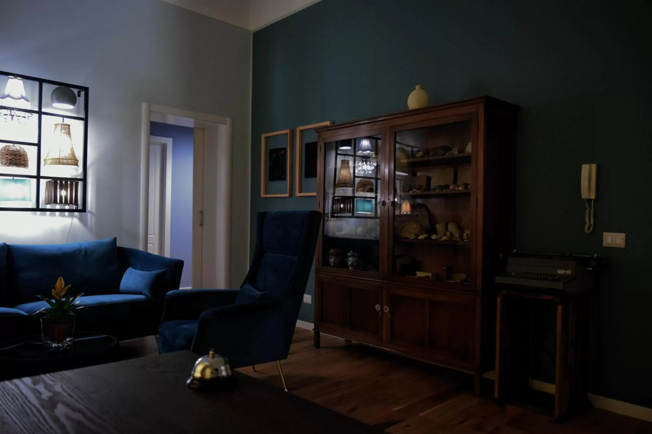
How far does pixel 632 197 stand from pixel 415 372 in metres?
1.75

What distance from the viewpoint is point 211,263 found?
17.8ft

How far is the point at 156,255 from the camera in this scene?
13.4 ft

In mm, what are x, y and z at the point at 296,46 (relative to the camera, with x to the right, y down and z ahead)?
(-295, -1722, 4922)

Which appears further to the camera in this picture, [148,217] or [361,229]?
[148,217]

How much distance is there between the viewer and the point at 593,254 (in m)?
2.86

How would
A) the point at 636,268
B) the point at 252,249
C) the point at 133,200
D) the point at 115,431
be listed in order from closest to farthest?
the point at 115,431 → the point at 636,268 → the point at 133,200 → the point at 252,249

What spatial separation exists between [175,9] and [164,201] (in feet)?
8.37

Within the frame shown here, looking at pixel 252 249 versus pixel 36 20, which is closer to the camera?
pixel 36 20

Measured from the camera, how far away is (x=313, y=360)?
364cm

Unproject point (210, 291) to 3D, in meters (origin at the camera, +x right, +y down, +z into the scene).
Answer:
(-0.77, 0.50, 3.25)

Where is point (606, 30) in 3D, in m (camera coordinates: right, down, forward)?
(1.63, -1.08, 2.83)

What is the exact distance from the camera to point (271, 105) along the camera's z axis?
5.22 metres

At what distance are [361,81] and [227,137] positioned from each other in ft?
5.61

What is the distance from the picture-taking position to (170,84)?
15.9 feet

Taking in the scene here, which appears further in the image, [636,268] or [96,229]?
[96,229]

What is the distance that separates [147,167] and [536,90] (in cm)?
347

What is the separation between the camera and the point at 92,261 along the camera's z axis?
12.8 feet

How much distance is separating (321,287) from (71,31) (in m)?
3.08

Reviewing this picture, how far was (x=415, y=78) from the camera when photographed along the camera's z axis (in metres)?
3.85

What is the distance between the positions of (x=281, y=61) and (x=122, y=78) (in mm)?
1571

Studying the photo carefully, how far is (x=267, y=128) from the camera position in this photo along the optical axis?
5.25 meters

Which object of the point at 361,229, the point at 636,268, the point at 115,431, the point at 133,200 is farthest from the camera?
the point at 133,200
